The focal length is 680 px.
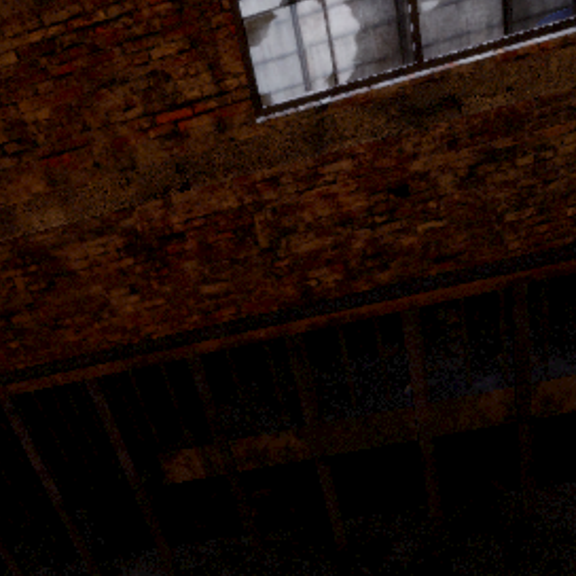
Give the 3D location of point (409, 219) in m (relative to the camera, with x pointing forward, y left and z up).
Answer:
(6.12, -0.96, 0.58)

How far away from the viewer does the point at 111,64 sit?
16.9 ft

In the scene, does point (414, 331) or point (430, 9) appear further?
point (430, 9)

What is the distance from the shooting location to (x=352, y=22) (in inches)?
824

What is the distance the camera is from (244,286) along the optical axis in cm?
624

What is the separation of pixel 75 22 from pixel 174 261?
2141mm

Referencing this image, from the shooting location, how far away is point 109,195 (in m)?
5.66

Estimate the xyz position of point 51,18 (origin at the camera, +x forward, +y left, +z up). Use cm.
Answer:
(494, 180, 204)

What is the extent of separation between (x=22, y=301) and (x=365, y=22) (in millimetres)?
17494

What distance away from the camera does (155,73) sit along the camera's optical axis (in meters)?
5.24

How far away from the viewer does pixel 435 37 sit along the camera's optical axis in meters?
21.5

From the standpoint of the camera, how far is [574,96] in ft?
19.0

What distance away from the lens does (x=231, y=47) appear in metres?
5.23

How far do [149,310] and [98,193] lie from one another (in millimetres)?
1228

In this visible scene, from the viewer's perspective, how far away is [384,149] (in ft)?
19.0

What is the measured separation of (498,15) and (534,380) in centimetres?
1888

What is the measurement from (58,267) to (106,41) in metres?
2.02

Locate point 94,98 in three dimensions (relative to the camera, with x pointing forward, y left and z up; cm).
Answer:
(526, 157, 151)

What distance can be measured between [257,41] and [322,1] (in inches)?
83.2
